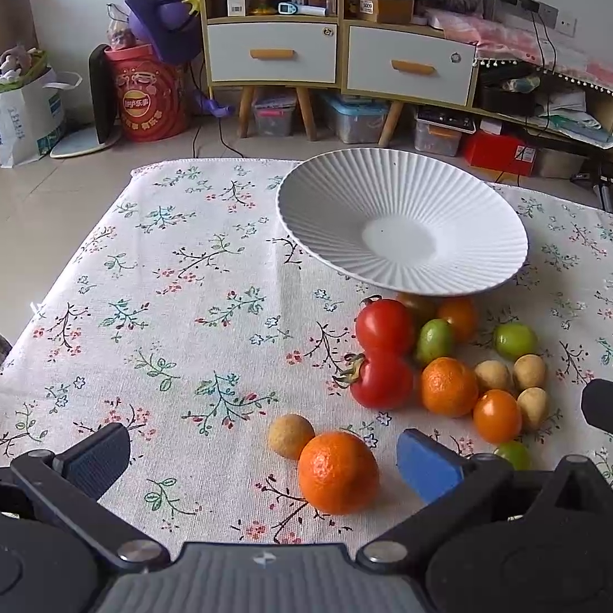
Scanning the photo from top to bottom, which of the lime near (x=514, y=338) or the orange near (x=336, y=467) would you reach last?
The orange

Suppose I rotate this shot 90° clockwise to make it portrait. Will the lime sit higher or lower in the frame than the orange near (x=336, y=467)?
Lower

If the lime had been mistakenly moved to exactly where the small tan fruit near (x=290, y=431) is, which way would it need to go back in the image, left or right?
Right

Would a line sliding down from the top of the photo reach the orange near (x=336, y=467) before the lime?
No

